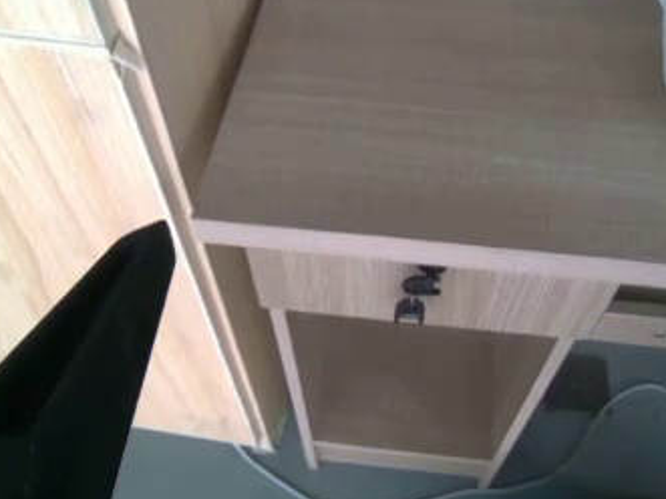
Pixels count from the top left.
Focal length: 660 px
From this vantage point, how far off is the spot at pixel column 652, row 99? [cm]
~52.0cm
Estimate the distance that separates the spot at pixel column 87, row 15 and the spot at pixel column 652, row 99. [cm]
~41.5cm
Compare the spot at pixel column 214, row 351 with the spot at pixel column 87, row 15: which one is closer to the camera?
the spot at pixel column 87, row 15
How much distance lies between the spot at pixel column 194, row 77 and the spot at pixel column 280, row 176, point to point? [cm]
~10.4cm
